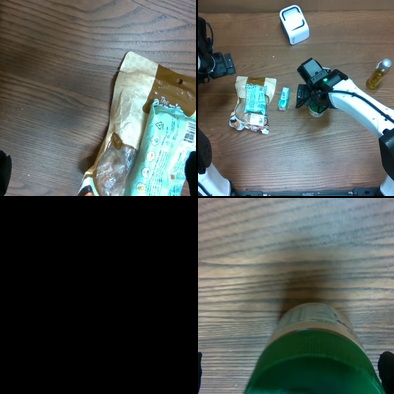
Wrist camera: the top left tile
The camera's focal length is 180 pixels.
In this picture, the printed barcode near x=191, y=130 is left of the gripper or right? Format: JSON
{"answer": "right"}
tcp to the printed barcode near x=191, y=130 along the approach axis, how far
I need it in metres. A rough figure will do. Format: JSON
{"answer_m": 0.10}
